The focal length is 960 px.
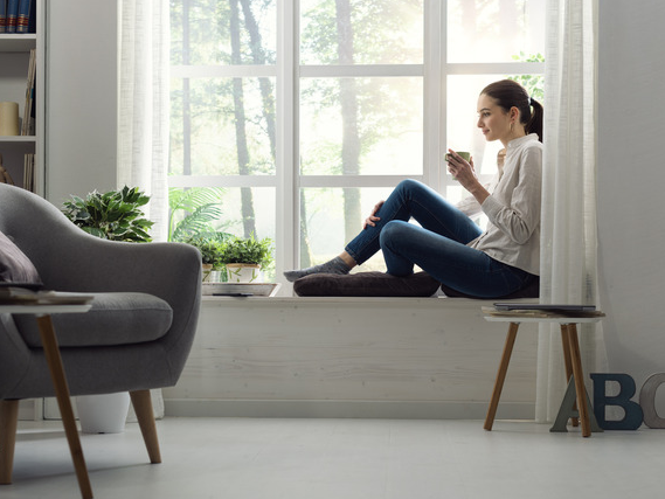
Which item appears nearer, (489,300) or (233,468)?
(233,468)

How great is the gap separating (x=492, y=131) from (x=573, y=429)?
123cm

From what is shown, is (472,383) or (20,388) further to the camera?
(472,383)

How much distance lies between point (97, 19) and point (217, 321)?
1.27 metres

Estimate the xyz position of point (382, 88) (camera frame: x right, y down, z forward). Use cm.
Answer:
(22, -71, 423)

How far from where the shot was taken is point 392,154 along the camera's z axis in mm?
4229

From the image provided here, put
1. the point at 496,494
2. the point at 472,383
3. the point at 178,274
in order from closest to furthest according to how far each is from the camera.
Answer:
the point at 496,494
the point at 178,274
the point at 472,383

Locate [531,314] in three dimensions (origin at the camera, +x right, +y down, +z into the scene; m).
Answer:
(0.65, 0.21, 3.13)

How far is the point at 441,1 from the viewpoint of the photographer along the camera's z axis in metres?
4.19

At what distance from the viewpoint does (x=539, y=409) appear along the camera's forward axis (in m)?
3.50

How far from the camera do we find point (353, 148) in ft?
13.9

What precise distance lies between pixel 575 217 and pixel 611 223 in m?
0.14

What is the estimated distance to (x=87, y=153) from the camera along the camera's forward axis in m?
3.74

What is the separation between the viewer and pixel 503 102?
3849mm

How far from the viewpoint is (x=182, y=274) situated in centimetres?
269

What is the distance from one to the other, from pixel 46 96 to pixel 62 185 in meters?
0.36

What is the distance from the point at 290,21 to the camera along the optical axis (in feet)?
13.8

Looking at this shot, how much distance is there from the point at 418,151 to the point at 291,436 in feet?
5.22

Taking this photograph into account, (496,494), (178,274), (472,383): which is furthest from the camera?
(472,383)

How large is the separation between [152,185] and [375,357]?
111cm

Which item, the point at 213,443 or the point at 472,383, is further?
the point at 472,383

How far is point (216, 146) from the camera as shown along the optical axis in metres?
4.27

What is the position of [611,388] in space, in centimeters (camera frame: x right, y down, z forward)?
(103, 51, 355)
